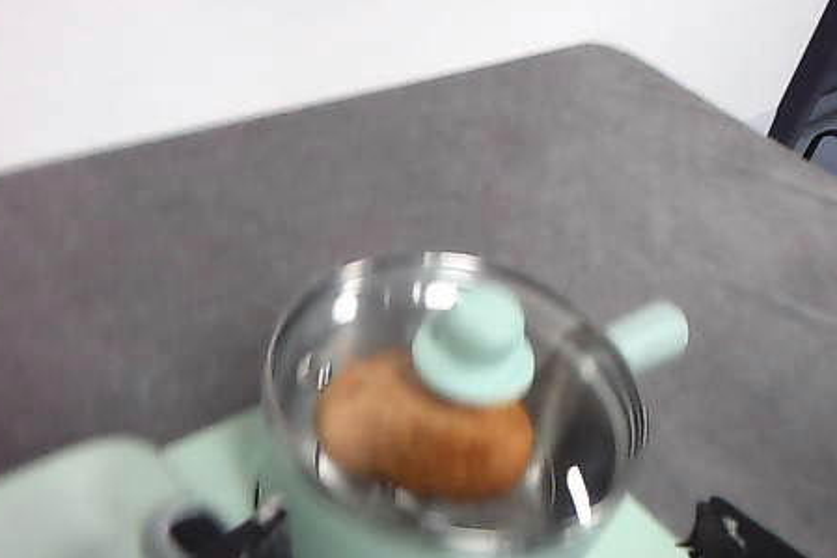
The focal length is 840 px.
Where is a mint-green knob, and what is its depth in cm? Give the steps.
Position in the image: (474, 357)
Endpoints: (460, 292), (482, 404)
Apparent size = sqrt((482 - 460)^2 + (404 - 292)^2) = 114 px
Actual size: about 4.3 cm
Distance = focal length * actual size / apparent size = 840 * 4.3 / 114 = 31.7 cm
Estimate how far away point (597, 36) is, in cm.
101.9
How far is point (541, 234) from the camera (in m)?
0.69
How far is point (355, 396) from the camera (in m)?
0.34
